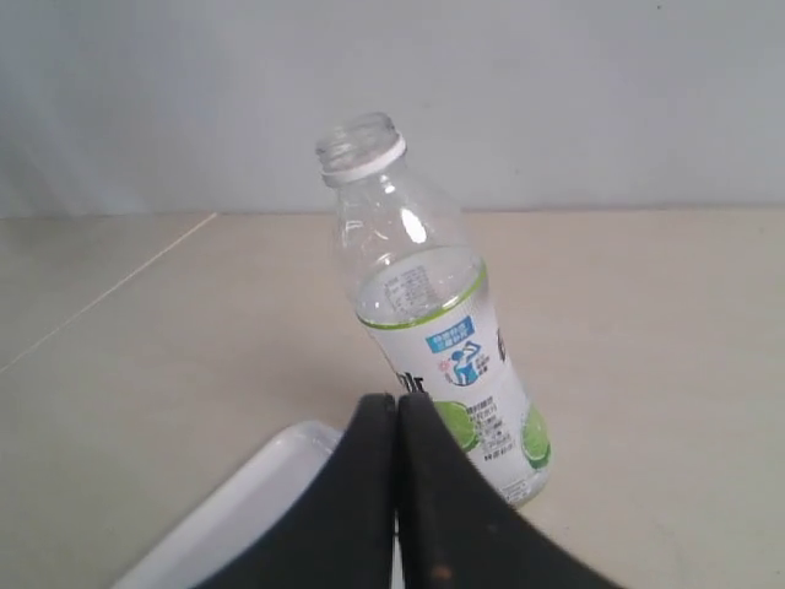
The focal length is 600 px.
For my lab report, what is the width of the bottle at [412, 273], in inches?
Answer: 2.3 in
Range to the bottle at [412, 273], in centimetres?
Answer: 27.3 cm
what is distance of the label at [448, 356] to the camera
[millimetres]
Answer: 285 mm
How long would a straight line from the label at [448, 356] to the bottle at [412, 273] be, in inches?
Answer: 1.8 in
